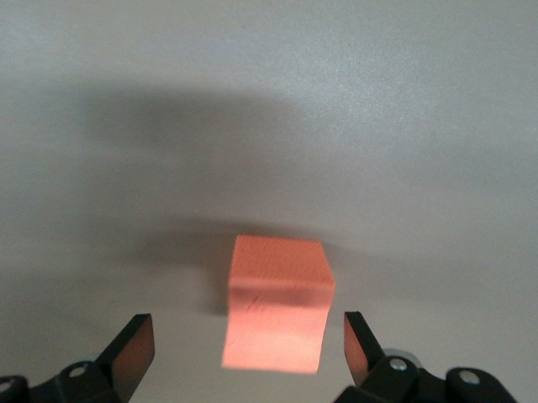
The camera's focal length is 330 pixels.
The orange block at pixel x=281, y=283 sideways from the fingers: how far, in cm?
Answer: right 1.6
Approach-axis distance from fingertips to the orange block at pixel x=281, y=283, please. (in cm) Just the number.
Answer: 1.2
